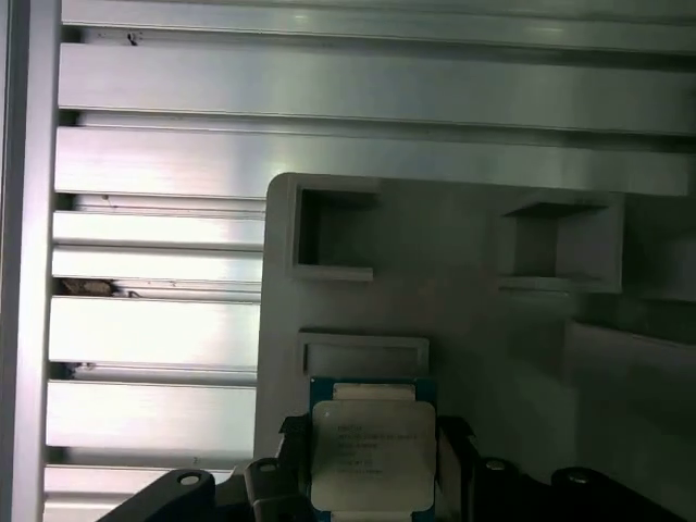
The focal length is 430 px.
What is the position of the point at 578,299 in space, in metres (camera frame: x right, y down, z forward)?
(0.107, 0.015, 0.198)

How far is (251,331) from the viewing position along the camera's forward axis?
20.1 cm

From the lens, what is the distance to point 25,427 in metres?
0.20

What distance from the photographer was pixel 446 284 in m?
0.20

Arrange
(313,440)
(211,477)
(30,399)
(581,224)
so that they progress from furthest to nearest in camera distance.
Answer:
(30,399)
(581,224)
(313,440)
(211,477)

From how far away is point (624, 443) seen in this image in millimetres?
199

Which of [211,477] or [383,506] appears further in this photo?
[383,506]

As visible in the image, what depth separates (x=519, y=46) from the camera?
0.671ft

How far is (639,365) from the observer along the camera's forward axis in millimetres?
152

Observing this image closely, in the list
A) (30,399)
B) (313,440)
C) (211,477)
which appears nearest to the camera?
(211,477)

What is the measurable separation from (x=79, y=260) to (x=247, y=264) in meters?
0.08

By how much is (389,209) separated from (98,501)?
195 mm

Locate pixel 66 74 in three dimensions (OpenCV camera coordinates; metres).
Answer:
(-0.132, -0.090, 0.200)

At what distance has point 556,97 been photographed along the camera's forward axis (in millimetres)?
204

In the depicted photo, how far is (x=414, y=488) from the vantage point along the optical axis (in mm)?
143

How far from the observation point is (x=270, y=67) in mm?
202

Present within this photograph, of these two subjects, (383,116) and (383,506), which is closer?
(383,506)

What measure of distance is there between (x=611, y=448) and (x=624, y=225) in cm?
10.4

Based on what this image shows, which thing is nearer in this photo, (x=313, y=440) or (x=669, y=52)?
(x=313, y=440)

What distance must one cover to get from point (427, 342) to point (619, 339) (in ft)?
0.24

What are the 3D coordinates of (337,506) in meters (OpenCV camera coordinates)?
(-0.003, 0.080, 0.142)

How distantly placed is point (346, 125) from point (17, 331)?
0.596 ft
